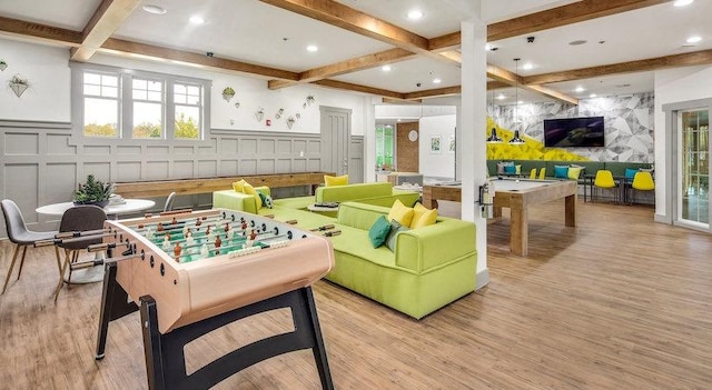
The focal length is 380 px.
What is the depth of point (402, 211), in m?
3.594
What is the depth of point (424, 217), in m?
3.426
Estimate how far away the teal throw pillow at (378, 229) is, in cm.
351.7
